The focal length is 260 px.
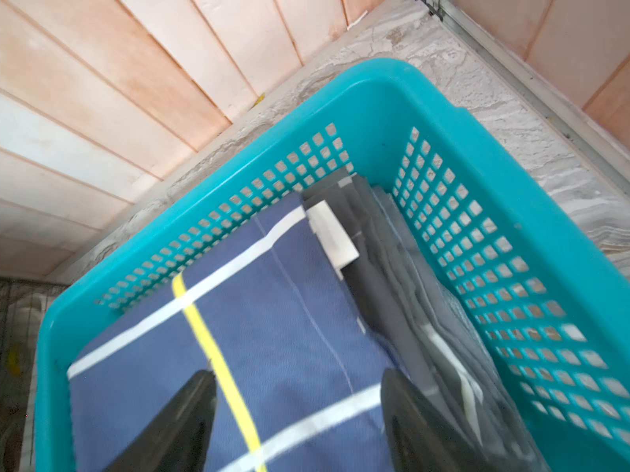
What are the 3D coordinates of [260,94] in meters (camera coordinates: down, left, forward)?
(-0.167, 0.070, 0.330)

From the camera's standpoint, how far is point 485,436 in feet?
0.48

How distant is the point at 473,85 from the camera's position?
0.24 meters

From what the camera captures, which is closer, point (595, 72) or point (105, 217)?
point (595, 72)

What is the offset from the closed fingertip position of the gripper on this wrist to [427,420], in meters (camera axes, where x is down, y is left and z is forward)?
(-0.004, -0.033, -0.024)

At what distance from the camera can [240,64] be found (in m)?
0.29

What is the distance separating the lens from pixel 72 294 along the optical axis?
8.40 inches

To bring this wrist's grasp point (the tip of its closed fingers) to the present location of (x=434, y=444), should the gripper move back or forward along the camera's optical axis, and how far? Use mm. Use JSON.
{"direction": "back", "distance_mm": 31}

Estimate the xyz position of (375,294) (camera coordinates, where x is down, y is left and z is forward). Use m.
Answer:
(0.034, -0.038, 0.169)

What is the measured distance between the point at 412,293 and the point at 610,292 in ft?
0.28

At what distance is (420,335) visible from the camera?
0.541 ft

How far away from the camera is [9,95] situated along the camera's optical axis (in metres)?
0.24

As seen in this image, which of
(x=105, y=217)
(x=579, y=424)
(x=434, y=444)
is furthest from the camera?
(x=105, y=217)

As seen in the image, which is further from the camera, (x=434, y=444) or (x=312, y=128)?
(x=312, y=128)

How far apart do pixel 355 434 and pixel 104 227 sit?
462mm

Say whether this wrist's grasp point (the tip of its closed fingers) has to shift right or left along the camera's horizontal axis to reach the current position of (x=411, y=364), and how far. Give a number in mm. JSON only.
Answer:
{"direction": "right", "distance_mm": 59}

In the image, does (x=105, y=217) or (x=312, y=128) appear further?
(x=105, y=217)

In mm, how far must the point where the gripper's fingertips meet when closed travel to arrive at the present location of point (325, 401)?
77

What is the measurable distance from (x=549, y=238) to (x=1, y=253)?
60.8 cm

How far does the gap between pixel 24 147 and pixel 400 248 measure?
40.1 centimetres

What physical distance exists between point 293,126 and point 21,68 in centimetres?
26.6

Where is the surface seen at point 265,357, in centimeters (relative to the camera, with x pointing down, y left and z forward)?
(7.4, 3.3, 17.2)

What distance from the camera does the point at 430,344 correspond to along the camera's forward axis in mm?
163

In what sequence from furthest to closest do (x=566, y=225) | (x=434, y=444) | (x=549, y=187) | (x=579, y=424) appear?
(x=549, y=187) > (x=579, y=424) > (x=566, y=225) > (x=434, y=444)

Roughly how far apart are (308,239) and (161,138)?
28.1 centimetres

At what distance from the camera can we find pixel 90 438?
18.2 cm

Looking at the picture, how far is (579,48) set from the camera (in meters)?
0.22
